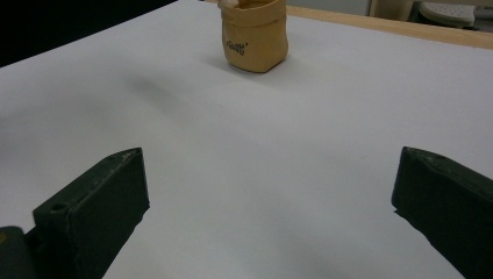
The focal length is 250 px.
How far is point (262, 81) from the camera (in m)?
0.298
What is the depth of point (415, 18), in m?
1.621
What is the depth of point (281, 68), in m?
0.315
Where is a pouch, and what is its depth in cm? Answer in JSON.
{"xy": [254, 36], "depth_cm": 28.1}
